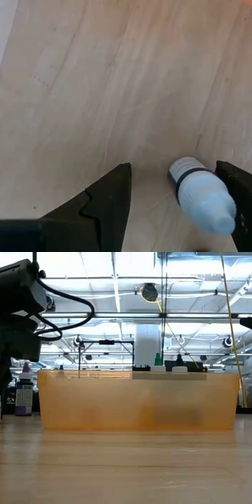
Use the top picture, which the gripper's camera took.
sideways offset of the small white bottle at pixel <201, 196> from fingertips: Right by 0.7 centimetres
